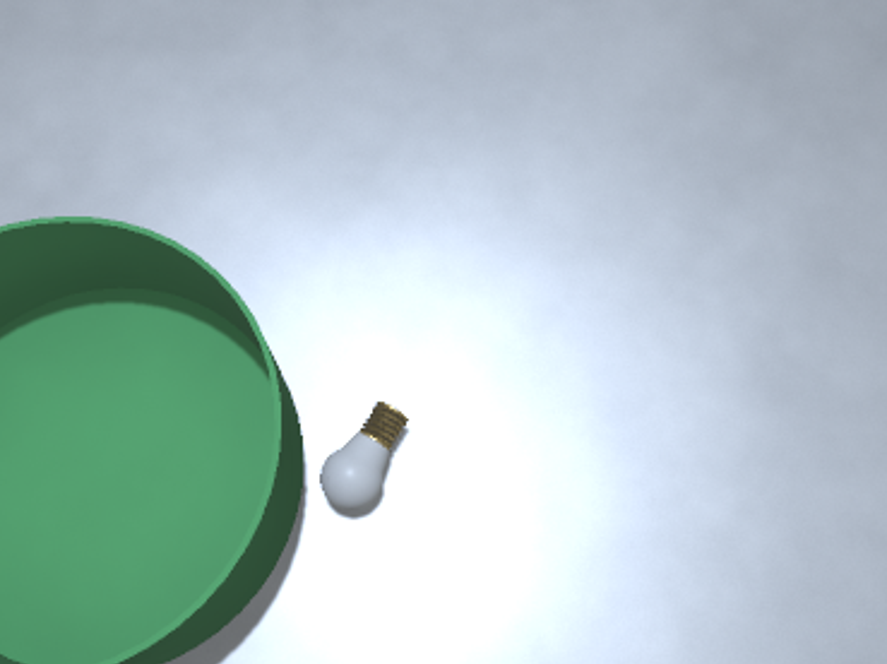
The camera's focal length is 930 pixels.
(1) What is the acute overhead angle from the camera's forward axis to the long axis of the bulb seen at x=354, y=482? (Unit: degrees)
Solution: 27
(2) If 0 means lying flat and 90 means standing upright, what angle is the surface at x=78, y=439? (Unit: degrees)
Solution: 0
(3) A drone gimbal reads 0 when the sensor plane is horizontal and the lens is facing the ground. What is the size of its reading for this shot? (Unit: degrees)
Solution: 19
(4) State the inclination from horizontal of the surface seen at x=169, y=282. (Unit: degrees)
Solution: 89
